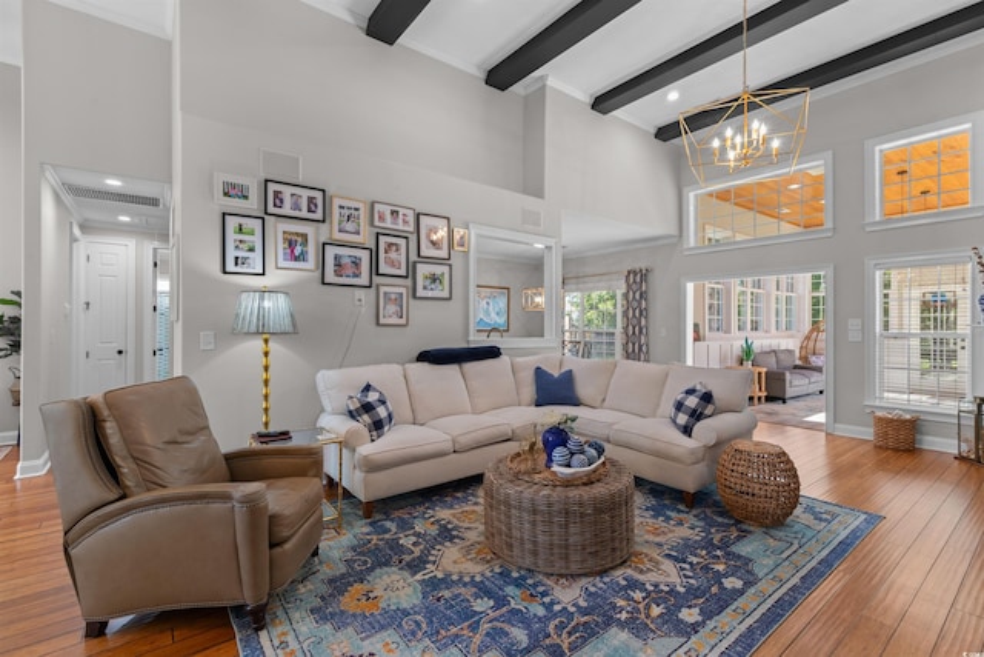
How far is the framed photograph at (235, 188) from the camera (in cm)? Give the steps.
Edges: (213, 190), (257, 190)
Actual size: about 33.7 cm
Apparent size = 257 - 213 = 44 px
Focal length: about 460 px
Depth = focal length * actual size / apparent size = 460 * 33.7 / 44 = 352.3 cm
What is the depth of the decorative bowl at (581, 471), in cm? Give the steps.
Edges: (551, 470), (605, 461)
Actual size: about 29.7 cm
Apparent size = sqrt((605 - 551)^2 + (470 - 461)^2) = 55 px
Depth = focal length * actual size / apparent size = 460 * 29.7 / 55 = 248.4 cm
